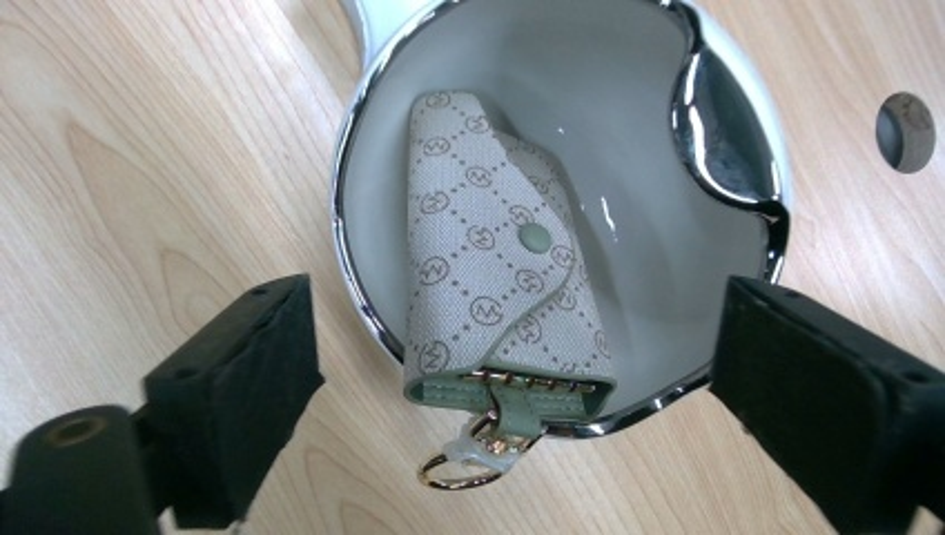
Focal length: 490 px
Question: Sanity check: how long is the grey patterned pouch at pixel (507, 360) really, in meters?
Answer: About 0.112 meters.

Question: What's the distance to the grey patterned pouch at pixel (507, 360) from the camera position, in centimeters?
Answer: About 12.3 centimeters.

